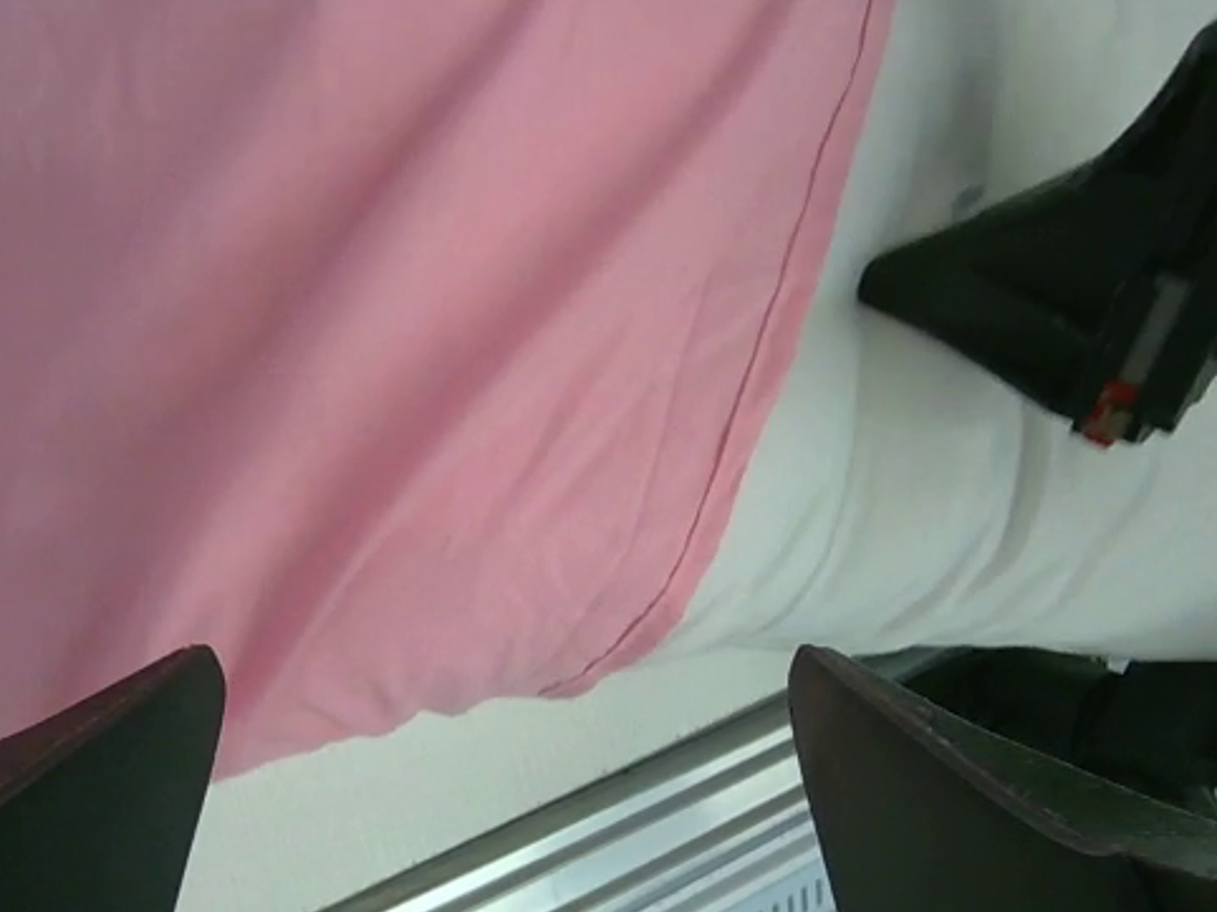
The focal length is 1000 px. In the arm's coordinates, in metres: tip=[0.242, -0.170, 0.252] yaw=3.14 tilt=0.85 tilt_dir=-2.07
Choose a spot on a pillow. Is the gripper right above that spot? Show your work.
Pillow: pixel (963, 511)
Where the gripper would land: (320, 576)
Offset right in the image: about 0.230 m
Offset up in the image: about -0.002 m
Image right, in the arm's axes = (cos(yaw), sin(yaw)) = (cos(3.14), sin(3.14)) = (-1.000, 0.002)
Image up, in the arm's axes = (-sin(yaw), cos(yaw)) = (-0.002, -1.000)
Move = offset right * image right + offset up * image up = 0.230 * (-1.000, 0.002) + (-0.002) * (-0.002, -1.000) = (-0.230, 0.002) m
Target = tip + move = (0.242, -0.170) + (-0.230, 0.002) = (0.012, -0.168) m
Distance to move = sqrt((-0.230)^2 + 0.002^2) = 0.230 m
Lined up (within 0.02 m)? 0.230 >= 0.02, so no
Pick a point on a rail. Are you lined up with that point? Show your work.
Rail: pixel (534, 890)
Where the gripper would land: (320, 576)
Offset right in the image: about 0.147 m
Offset up in the image: about -0.190 m
Image right, in the arm's axes = (cos(yaw), sin(yaw)) = (cos(3.14), sin(3.14)) = (-1.000, 0.002)
Image up, in the arm's axes = (-sin(yaw), cos(yaw)) = (-0.002, -1.000)
Move = offset right * image right + offset up * image up = 0.147 * (-1.000, 0.002) + (-0.190) * (-0.002, -1.000) = (-0.147, 0.190) m
Target = tip + move = (0.242, -0.170) + (-0.147, 0.190) = (0.095, 0.020) m
Distance to move = sqrt((-0.147)^2 + 0.190^2) = 0.240 m
Lined up (within 0.02 m)? 0.240 >= 0.02, so no
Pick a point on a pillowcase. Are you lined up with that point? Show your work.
Pillowcase: pixel (256, 309)
Where the gripper would land: (320, 576)
Offset right in the image: about -0.002 m
Offset up in the image: about 0.060 m
Image right, in the arm's axes = (cos(yaw), sin(yaw)) = (cos(3.14), sin(3.14)) = (-1.000, 0.002)
Image up, in the arm's axes = (-sin(yaw), cos(yaw)) = (-0.002, -1.000)
Move = offset right * image right + offset up * image up = -0.002 * (-1.000, 0.002) + 0.060 * (-0.002, -1.000) = (0.002, -0.060) m
Target = tip + move = (0.242, -0.170) + (0.002, -0.060) = (0.244, -0.230) m
Distance to move = sqrt(0.002^2 + (-0.060)^2) = 0.060 m
Lined up (within 0.02 m)? 0.060 >= 0.02, so no
